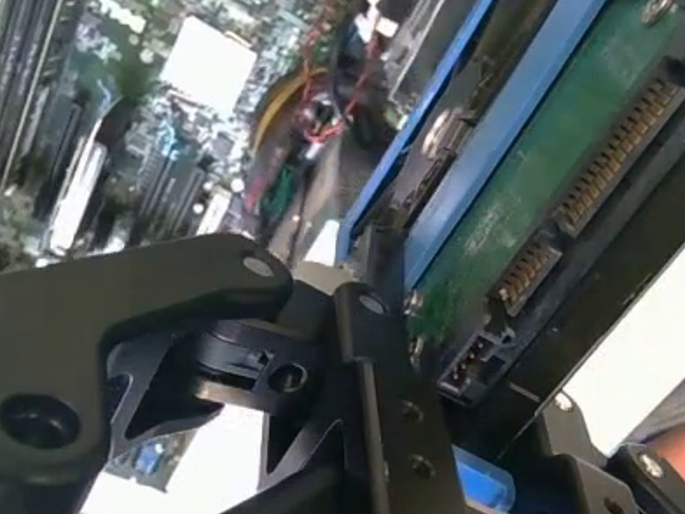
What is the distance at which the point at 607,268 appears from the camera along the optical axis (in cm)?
10.2

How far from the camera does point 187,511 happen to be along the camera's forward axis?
430 millimetres

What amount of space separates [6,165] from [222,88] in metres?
0.16

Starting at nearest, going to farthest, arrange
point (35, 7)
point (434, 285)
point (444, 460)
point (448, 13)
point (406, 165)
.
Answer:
point (444, 460), point (434, 285), point (406, 165), point (448, 13), point (35, 7)

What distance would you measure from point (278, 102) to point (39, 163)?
0.632ft

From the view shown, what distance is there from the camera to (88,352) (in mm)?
79

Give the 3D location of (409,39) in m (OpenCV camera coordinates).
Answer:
(0.032, -0.102, 0.333)

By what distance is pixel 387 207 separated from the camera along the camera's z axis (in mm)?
177

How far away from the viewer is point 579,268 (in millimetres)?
104

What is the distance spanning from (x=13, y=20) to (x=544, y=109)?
416 millimetres

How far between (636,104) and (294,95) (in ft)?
1.03

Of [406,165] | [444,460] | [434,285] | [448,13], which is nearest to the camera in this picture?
[444,460]

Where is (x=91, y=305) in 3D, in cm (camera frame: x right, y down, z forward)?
(-3.0, 0.6, 8.6)

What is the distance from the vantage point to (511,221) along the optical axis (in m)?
0.12

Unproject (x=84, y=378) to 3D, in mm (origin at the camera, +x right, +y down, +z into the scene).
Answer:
(-27, 13, 75)

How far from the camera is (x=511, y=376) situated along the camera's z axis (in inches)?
4.44

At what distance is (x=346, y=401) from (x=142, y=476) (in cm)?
37.1

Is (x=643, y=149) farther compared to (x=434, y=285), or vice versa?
(x=434, y=285)

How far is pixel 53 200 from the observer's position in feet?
1.64

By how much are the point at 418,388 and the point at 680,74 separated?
0.06 meters

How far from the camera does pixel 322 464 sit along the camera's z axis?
87mm

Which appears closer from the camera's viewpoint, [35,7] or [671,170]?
[671,170]
